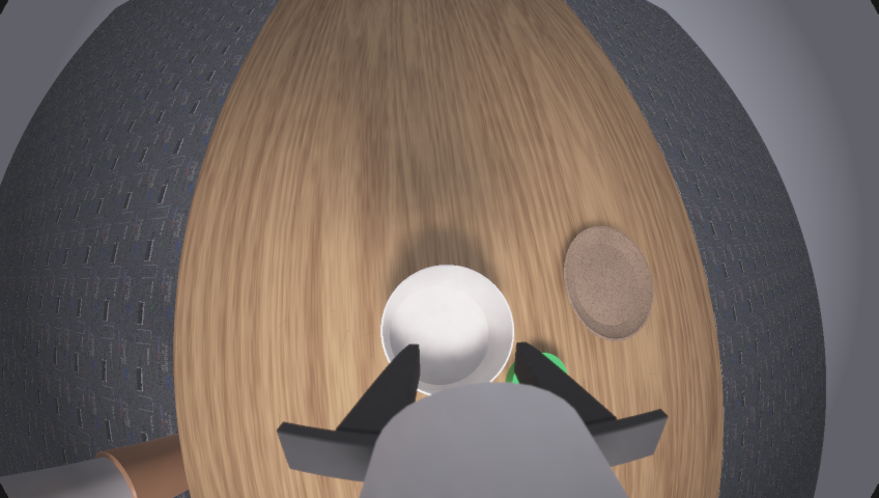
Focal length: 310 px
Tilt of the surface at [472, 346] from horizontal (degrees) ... 0
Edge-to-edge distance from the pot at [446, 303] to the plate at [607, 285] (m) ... 0.087
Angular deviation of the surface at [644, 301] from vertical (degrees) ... 62
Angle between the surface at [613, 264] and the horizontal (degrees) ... 0
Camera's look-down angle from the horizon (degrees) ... 69
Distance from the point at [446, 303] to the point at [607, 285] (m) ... 0.193
